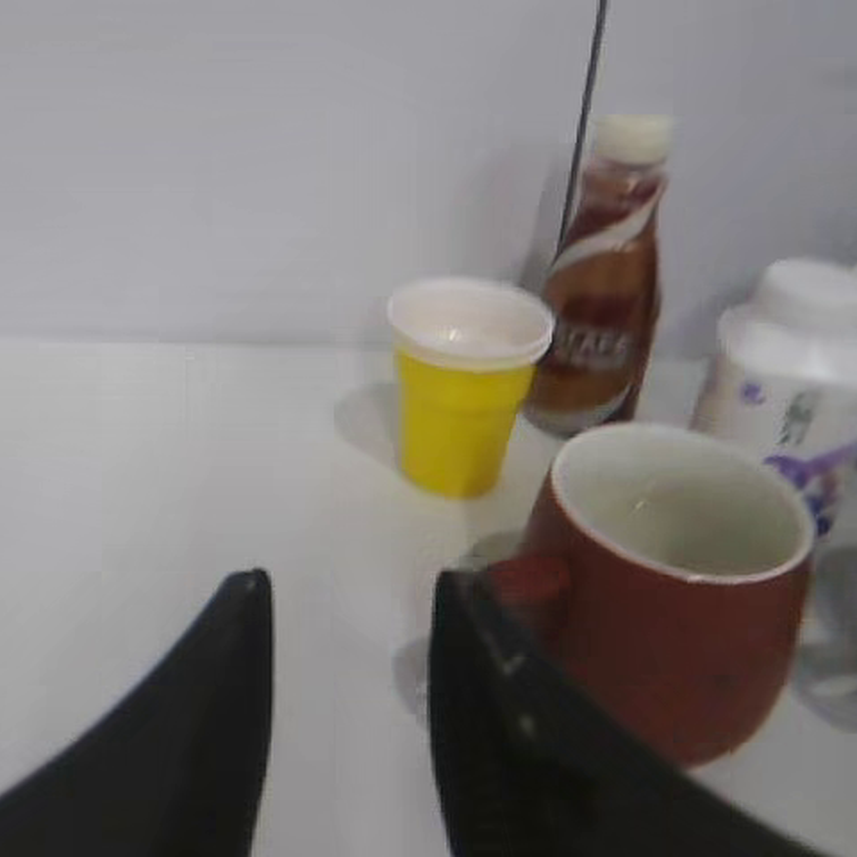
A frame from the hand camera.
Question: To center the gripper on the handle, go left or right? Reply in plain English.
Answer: The lateral correction needed for the handle is to the right.

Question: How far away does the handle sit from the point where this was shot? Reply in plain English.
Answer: The handle lies at roughly 263 mm from the camera.

